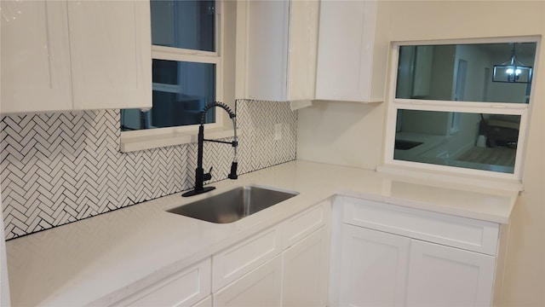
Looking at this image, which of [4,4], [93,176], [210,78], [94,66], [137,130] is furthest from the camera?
[210,78]

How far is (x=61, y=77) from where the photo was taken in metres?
1.24

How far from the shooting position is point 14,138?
58.9 inches

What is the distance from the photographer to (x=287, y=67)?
241 centimetres

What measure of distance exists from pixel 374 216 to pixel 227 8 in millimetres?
1443

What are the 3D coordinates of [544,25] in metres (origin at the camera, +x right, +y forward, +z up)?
(1.42, 2.23, 0.67)

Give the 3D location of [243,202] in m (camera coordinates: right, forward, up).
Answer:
(-0.17, 2.42, -0.28)

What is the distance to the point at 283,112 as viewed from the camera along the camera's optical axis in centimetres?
300

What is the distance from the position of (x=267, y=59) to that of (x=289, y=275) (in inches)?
47.1

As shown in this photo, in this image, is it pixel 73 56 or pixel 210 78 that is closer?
pixel 73 56

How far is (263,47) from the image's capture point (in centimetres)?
245

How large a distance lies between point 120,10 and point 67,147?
0.61 m

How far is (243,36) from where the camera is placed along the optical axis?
247cm

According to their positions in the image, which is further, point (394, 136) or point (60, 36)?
point (394, 136)

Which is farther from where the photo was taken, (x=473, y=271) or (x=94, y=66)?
(x=473, y=271)

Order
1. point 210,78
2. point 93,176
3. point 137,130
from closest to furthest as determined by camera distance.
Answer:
point 93,176 < point 137,130 < point 210,78

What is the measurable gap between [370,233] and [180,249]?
1214 mm

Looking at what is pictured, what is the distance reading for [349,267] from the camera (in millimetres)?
2422

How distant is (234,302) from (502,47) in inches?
80.9

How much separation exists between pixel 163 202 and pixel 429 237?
134 centimetres

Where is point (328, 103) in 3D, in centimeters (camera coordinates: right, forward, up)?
(40, 304, 36)

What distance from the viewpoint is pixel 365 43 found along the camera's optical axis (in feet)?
8.32

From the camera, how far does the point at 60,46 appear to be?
123cm
